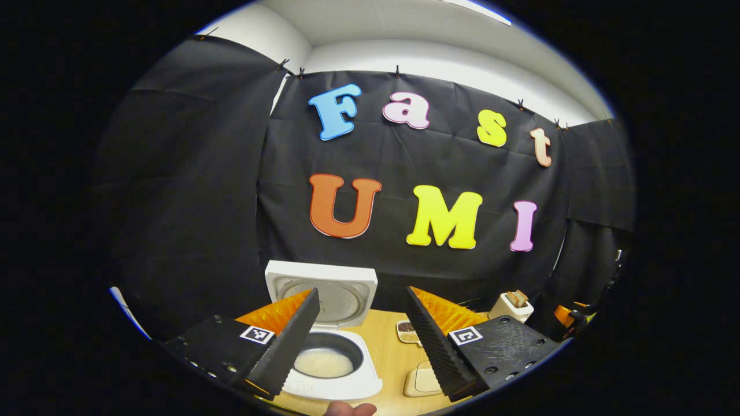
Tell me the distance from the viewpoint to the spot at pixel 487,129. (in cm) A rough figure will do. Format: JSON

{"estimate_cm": 68}

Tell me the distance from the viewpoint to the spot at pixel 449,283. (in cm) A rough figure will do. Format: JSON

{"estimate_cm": 73}

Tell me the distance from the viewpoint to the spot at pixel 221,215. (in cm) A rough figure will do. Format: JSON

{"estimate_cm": 57}

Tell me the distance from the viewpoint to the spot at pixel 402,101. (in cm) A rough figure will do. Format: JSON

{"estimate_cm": 72}

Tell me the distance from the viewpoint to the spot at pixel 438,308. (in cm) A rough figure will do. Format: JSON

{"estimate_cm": 10}

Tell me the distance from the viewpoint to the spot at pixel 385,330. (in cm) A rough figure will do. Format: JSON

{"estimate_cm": 55}

